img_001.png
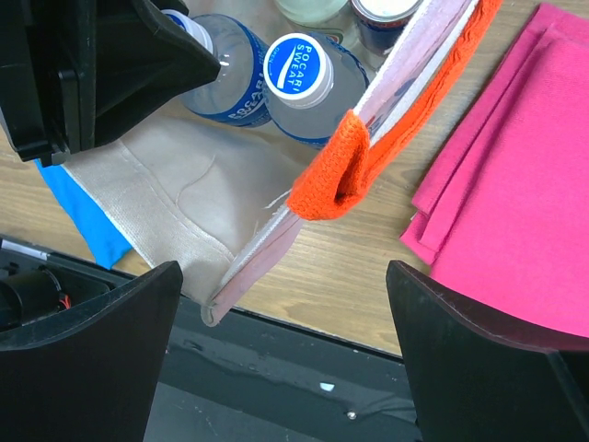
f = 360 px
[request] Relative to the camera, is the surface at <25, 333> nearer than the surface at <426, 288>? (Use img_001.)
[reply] yes
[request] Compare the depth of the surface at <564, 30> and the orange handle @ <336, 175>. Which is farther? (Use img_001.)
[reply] the surface at <564, 30>
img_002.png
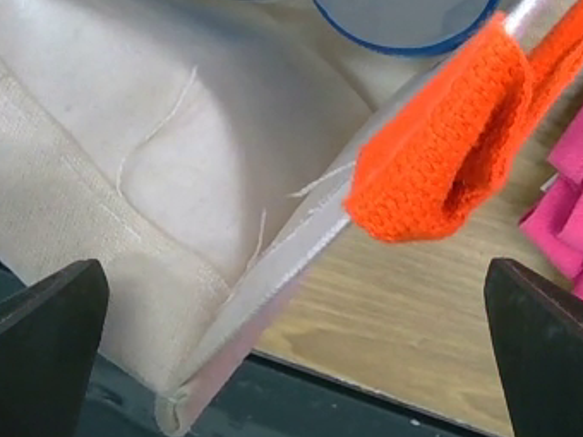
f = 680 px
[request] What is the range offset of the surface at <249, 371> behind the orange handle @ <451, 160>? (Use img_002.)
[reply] 30.5 cm
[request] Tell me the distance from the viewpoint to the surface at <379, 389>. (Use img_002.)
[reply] 40.1 cm
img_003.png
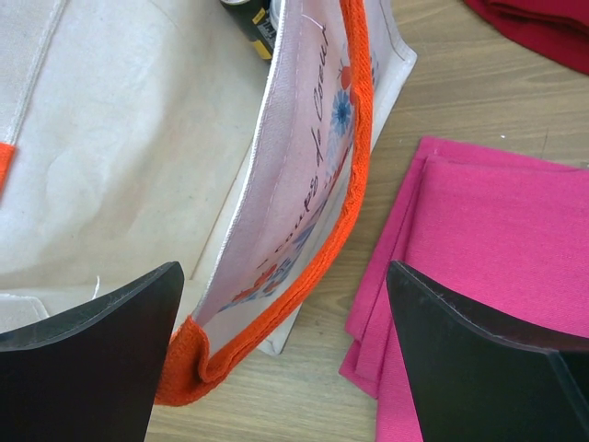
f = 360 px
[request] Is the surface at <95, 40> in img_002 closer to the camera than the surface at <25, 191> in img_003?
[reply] yes
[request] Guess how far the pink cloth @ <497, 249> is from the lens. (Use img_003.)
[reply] 28.4 cm
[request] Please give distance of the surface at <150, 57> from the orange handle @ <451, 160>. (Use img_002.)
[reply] 9.6 cm
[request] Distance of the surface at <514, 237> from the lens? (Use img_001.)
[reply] 30.5 cm
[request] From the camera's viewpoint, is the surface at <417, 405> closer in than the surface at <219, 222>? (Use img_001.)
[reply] yes
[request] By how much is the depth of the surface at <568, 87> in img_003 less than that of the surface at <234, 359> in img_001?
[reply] 12.1 cm
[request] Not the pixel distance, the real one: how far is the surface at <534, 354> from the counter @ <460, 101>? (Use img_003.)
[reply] 34.3 cm
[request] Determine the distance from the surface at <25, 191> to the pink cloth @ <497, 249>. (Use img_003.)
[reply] 34.3 cm
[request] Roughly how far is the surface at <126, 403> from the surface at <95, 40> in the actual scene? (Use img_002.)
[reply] 32.8 cm
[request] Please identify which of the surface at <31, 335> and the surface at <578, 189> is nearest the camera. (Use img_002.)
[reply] the surface at <31, 335>
